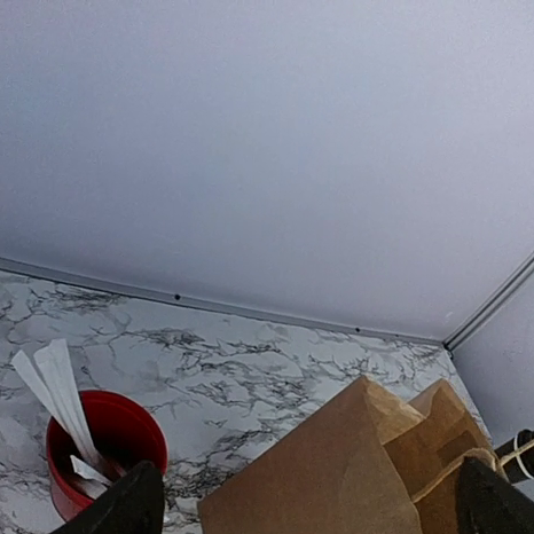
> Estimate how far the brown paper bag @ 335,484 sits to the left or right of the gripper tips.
Roughly 1.9 cm to the right for the brown paper bag @ 335,484.
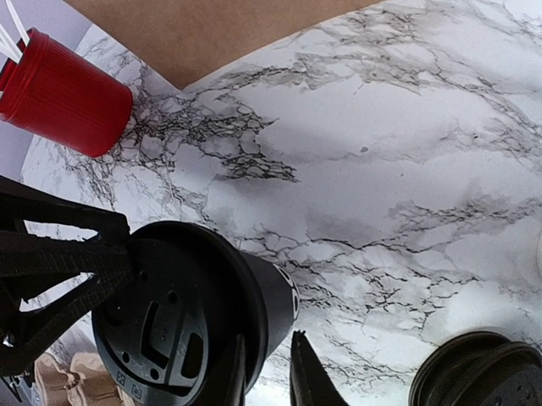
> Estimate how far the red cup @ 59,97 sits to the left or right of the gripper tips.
Roughly 20.8 cm to the left for the red cup @ 59,97.
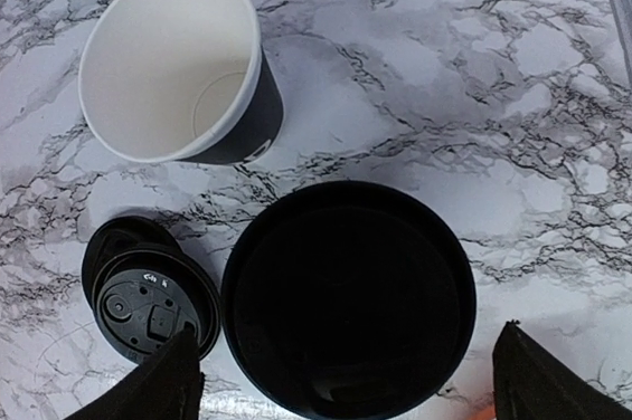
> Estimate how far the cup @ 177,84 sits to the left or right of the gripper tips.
Roughly 10.0 cm to the left for the cup @ 177,84.
